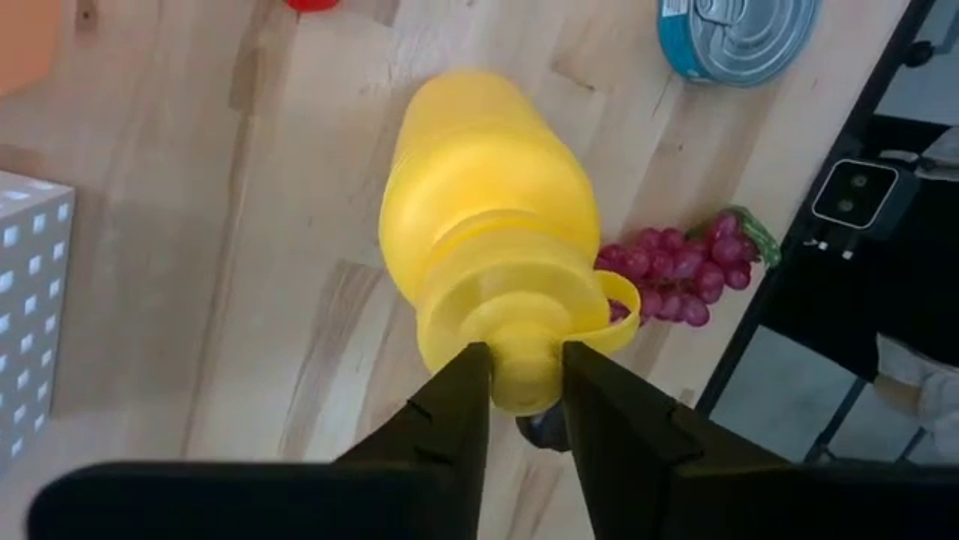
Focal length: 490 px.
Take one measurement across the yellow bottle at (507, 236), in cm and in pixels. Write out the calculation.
Actual span ≈ 6.5 cm
Opposite edges: (398, 283), (593, 199)
Span in the image = √((593 − 398)² + (283 − 199)²) = 212 px
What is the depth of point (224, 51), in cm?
23.2
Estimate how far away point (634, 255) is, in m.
0.29
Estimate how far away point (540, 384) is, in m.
0.10
